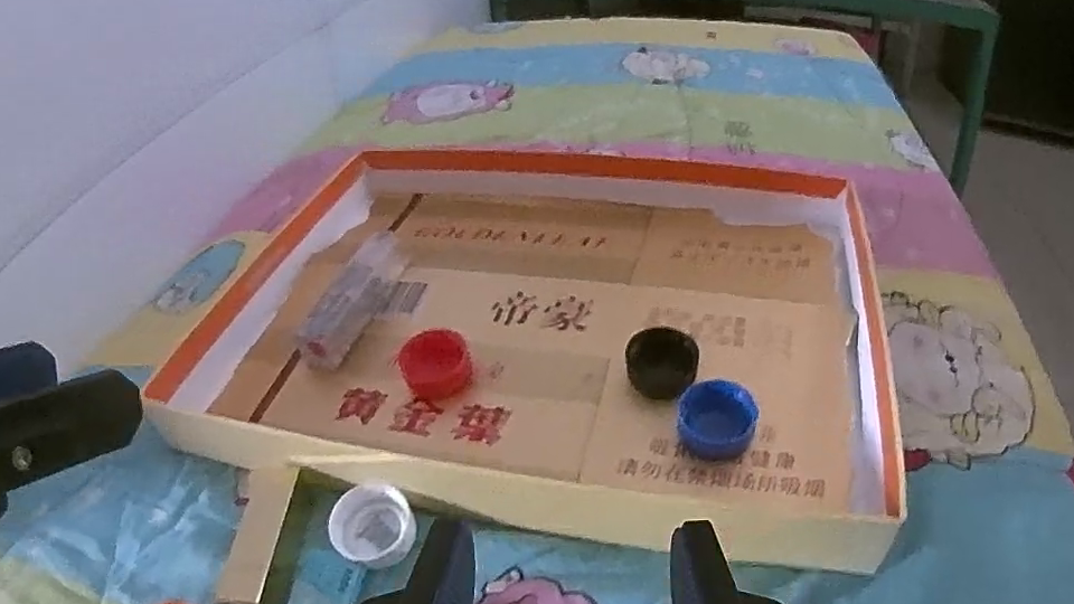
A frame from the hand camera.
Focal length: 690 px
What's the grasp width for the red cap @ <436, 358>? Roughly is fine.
About 3 cm
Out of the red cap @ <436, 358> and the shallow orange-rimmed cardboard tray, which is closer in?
The red cap
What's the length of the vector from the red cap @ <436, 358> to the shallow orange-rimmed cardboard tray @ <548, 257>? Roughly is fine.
About 9 cm
